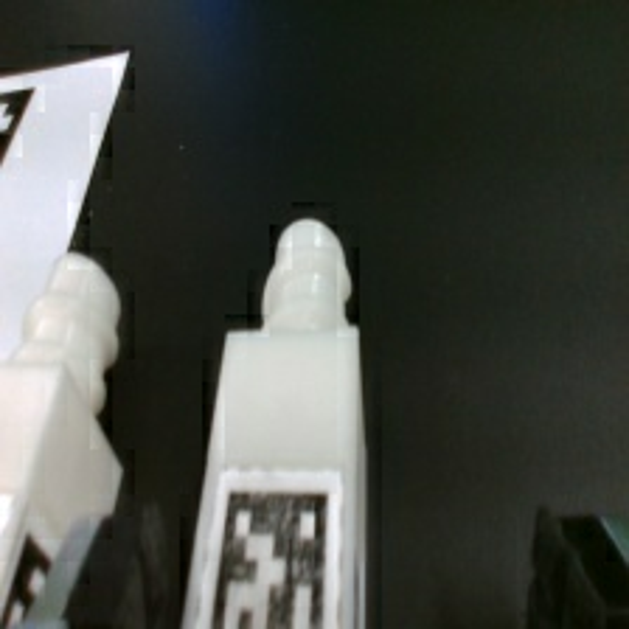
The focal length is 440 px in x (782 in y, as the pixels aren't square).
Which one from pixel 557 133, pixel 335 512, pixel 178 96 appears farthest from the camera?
pixel 178 96

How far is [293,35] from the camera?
206 millimetres

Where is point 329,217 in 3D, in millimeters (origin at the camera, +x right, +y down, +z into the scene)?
(4, -18, 156)

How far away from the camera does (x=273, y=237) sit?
0.512ft

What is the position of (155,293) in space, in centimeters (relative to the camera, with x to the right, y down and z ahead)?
(-5.6, -0.3, 15.3)

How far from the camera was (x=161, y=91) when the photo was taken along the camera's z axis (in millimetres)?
202

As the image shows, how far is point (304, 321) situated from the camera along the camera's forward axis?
10.4 centimetres

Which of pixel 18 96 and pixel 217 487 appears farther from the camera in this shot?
pixel 18 96

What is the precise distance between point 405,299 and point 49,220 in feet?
0.461

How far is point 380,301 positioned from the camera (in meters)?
0.139

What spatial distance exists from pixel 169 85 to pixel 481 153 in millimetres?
136

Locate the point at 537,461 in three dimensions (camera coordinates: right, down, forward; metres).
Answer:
(0.055, 0.022, 0.113)

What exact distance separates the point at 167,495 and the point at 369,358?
0.200 feet

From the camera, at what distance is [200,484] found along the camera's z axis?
0.402 feet

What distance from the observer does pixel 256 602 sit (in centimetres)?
7.7

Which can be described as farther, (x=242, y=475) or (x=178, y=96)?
(x=178, y=96)

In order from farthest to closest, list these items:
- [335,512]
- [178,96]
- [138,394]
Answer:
[178,96], [138,394], [335,512]

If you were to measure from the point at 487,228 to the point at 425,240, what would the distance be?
0.020 m

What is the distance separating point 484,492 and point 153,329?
10.5 centimetres

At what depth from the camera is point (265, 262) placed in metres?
0.152

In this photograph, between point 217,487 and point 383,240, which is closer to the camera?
point 217,487

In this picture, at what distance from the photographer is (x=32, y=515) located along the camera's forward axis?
0.307 ft
